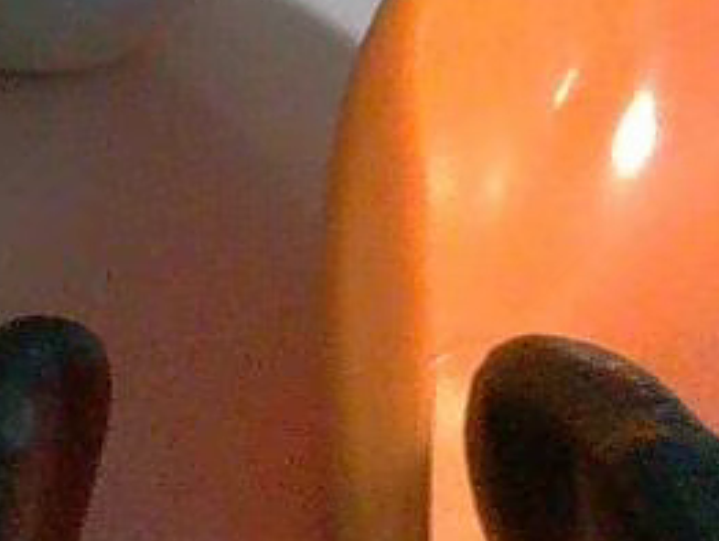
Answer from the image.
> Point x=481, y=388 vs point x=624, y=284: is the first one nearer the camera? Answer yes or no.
yes
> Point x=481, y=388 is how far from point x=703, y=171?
The direct distance between point x=703, y=171 and point x=481, y=388 works out to 121 mm.
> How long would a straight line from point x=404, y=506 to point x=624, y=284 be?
Measured point to point, point x=404, y=506 and point x=624, y=284 are 130 mm apart.
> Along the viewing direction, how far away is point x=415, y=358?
Point x=415, y=358 has a depth from the camera of 93 mm.
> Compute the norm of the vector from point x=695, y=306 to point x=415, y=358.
As the crow flies, point x=695, y=306 to point x=415, y=358 is 131 mm.
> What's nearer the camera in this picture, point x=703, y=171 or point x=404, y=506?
Between point x=404, y=506 and point x=703, y=171, the nearer to the camera turns out to be point x=404, y=506.
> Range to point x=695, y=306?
The distance from the camera to point x=695, y=306 comes out to 212 mm.
